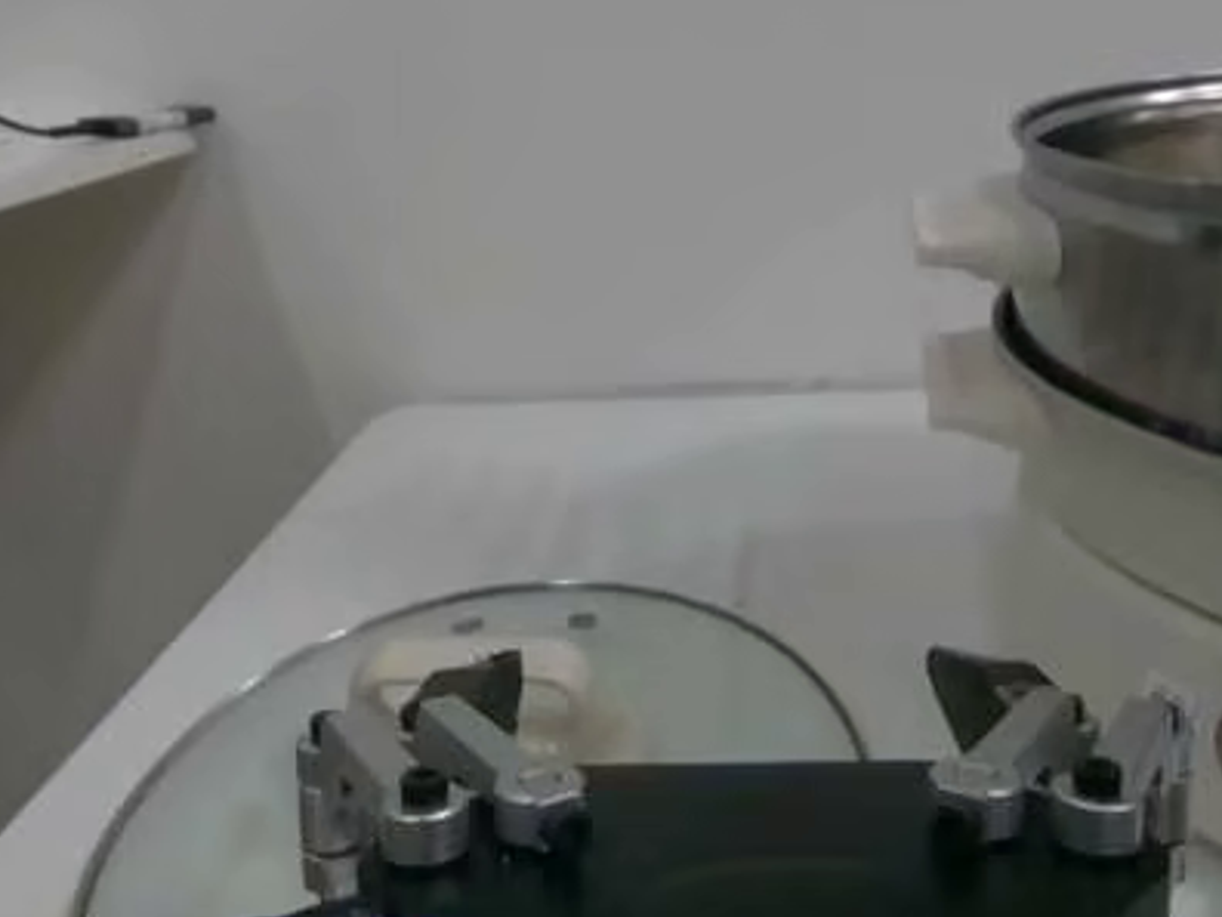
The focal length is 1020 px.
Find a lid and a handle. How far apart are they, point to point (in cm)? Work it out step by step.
Lid: pixel (661, 680), depth ≈ 43.6 cm
Handle: pixel (985, 233), depth ≈ 33.6 cm
Difference in the image plane ≈ 20.4 cm
Depth difference = 43.6 − 33.6 = 10.0 cm
Total distance = √(difference in the image plane² + depth difference²) = √(20.4² + 10.0²) = 22.7 cm
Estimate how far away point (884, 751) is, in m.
0.40
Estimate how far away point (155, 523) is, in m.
0.81
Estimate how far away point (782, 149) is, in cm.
66.0
